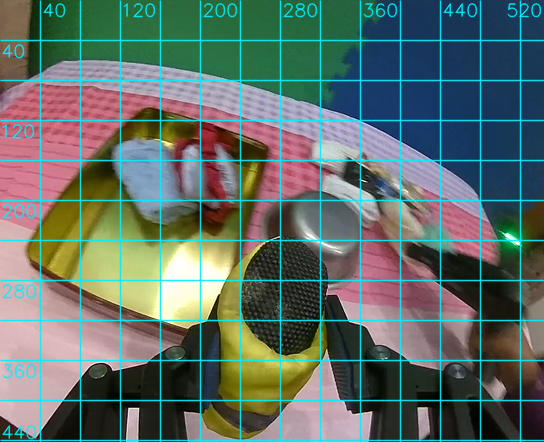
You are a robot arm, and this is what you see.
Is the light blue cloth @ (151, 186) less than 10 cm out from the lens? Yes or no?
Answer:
no
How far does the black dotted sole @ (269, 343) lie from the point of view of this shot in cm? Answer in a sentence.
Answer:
I'd say 8.9 cm.
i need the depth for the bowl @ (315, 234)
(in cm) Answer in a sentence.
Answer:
Its depth is about 26.5 cm.
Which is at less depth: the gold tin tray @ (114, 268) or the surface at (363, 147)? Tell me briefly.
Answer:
The gold tin tray @ (114, 268), it seems.
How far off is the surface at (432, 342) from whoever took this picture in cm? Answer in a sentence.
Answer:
I'd say 28.0 cm.
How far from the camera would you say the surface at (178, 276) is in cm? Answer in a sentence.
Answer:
I'd say 23.5 cm.
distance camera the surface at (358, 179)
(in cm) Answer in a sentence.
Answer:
The depth is 37.2 cm.
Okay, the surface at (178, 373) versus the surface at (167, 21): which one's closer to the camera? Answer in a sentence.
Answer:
That's the surface at (178, 373).
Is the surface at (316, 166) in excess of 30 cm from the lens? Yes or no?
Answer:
yes
